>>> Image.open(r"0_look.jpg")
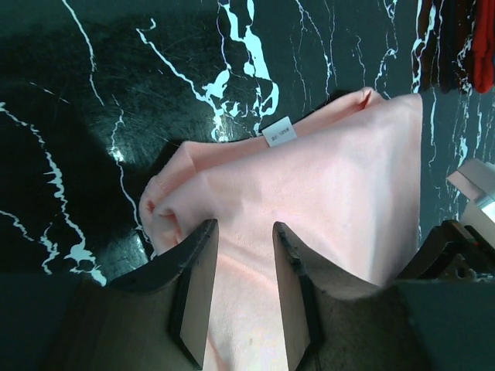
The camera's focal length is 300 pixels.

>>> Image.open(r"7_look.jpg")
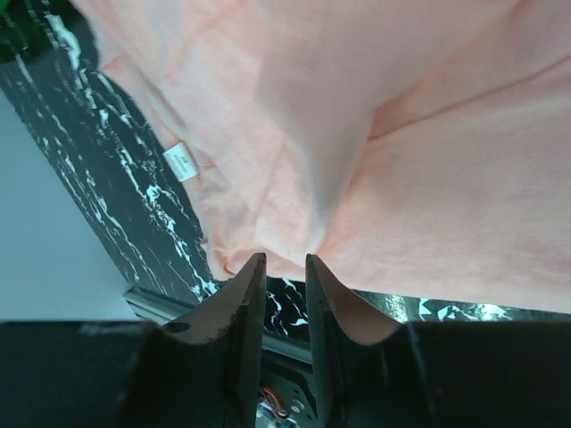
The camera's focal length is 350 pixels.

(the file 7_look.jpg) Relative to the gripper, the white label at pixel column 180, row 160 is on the left.
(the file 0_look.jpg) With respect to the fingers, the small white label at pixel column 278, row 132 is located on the right.
